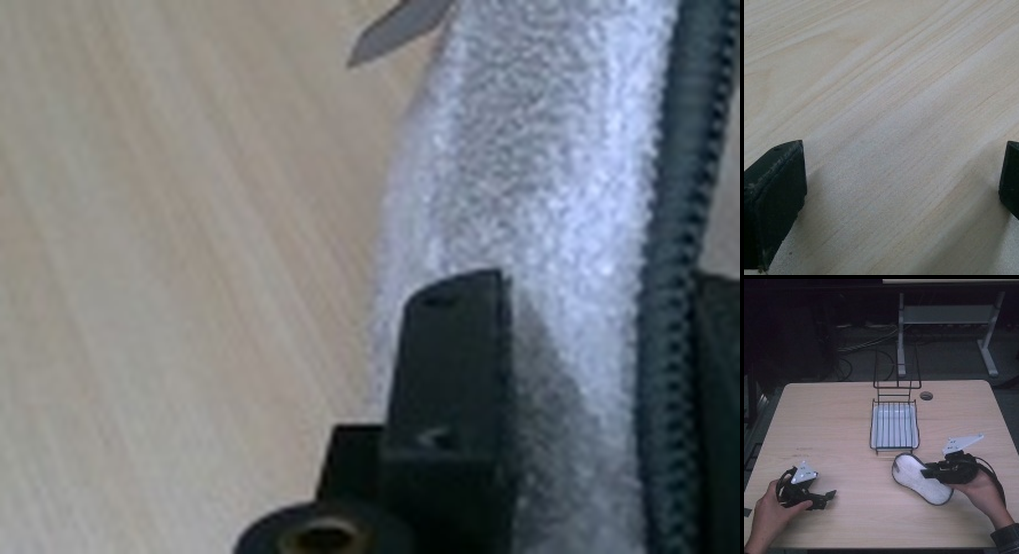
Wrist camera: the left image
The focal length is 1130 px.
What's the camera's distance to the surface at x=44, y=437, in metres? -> Roughly 0.214 metres from the viewpoint.
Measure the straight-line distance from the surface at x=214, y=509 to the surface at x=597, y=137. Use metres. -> Best guess: 0.118 metres.
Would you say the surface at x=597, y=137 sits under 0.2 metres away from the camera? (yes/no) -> Yes
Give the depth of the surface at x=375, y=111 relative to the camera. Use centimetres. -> About 23.6 centimetres from the camera.
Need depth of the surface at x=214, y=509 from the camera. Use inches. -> Roughly 7.7 inches.
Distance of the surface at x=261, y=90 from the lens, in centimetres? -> Somewhere near 24.8 centimetres.
